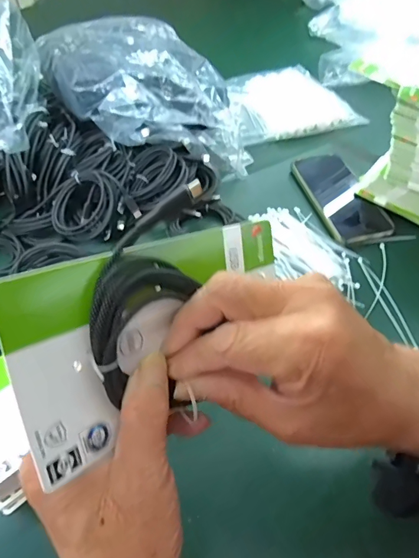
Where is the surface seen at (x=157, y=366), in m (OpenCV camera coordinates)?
(-0.027, 0.046, 0.222)

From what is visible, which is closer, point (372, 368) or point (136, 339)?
point (372, 368)

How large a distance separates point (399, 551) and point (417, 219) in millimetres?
363

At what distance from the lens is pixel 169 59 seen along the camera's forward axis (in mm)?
492

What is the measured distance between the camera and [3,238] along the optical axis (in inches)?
20.30

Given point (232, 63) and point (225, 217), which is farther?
point (232, 63)

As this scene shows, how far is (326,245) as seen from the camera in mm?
510

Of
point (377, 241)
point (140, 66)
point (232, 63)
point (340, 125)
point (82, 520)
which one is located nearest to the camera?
point (82, 520)

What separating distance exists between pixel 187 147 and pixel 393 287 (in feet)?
1.01

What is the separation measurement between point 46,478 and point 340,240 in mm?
416

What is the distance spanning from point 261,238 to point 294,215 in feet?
0.93

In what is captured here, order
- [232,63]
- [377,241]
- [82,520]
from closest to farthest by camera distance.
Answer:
[82,520], [377,241], [232,63]

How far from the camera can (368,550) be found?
0.33 meters

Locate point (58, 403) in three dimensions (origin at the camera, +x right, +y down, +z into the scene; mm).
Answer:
(-71, 58, 200)

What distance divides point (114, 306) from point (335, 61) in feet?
2.49

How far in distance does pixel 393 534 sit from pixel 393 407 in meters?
0.18

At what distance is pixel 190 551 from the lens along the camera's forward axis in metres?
0.32

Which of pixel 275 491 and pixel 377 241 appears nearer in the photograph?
pixel 275 491

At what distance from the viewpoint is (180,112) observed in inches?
18.64

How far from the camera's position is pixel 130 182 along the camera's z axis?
56.1 cm

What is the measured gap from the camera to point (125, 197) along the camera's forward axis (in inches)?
20.04

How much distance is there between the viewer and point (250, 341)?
19.8 cm

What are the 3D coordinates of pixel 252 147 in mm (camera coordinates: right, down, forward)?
(66, -200, 646)
